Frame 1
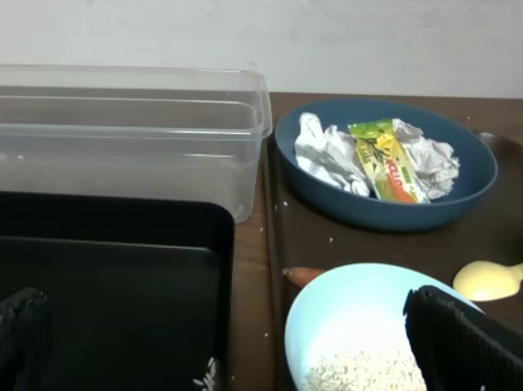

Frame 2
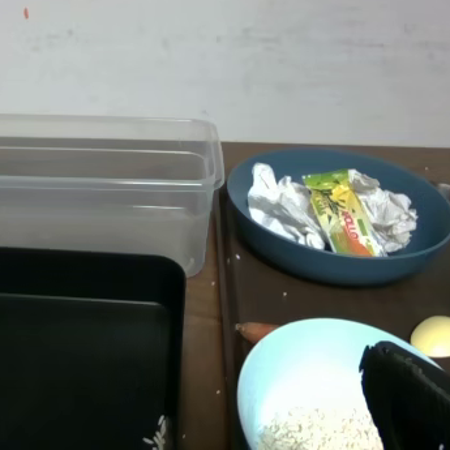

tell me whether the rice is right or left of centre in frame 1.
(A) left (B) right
(B) right
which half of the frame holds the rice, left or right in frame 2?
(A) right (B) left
(A) right
